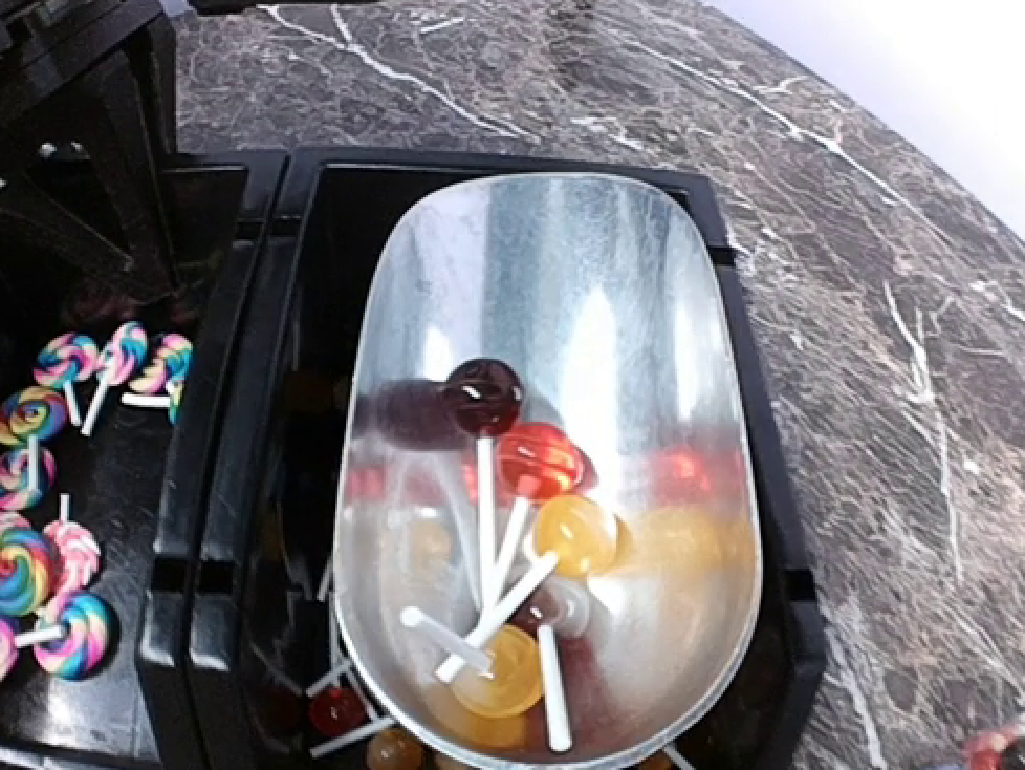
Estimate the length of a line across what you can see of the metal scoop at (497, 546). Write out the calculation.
Actual size ≈ 5.7 cm
Endpoints: (336, 546), (757, 546)
Apparent size = 757 − 336 = 421 px
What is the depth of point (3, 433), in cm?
19.3
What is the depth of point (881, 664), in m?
0.23
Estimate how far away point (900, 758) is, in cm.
20.9
